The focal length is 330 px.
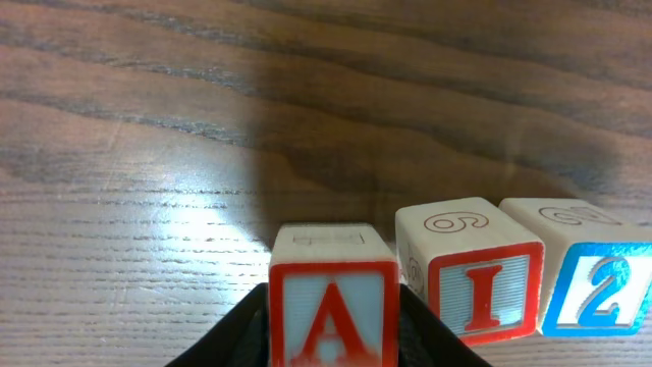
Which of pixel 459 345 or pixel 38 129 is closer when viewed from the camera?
pixel 459 345

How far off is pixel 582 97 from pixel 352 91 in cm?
7.1

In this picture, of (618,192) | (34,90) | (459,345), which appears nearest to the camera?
(459,345)

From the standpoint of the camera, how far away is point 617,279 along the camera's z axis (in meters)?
0.084

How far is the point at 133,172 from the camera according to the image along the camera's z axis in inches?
3.82

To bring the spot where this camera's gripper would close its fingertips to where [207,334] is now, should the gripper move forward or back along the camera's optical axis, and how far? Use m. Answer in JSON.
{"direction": "back", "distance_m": 0.031}

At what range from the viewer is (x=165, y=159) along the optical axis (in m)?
0.096

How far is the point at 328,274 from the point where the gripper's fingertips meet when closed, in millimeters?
26

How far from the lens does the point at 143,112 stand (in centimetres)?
9.2

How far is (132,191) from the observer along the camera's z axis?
0.324ft

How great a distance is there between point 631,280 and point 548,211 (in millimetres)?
25

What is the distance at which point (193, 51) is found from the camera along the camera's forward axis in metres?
0.088

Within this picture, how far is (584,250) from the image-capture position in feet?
0.263

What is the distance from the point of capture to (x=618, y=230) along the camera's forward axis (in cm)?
8.6

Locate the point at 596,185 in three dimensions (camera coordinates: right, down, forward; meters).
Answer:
(0.090, 0.000, 0.110)

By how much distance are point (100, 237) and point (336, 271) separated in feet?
0.260

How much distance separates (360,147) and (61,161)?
87mm

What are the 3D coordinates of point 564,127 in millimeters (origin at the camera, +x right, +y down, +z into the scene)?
(74, -18, 102)

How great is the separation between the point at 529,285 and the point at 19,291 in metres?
0.153

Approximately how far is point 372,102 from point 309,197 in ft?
0.113

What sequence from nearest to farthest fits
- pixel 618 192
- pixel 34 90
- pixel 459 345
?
pixel 459 345
pixel 34 90
pixel 618 192

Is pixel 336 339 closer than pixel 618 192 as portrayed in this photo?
Yes

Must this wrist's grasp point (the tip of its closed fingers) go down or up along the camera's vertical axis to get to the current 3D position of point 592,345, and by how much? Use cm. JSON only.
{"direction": "down", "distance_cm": 3.2}

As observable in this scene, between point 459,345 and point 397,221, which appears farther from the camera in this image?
point 397,221

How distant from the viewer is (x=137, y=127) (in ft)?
0.305

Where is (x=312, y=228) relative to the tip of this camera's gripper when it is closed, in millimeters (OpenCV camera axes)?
(-4, -20, 5)

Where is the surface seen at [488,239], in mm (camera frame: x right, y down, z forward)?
(39, 14, 81)
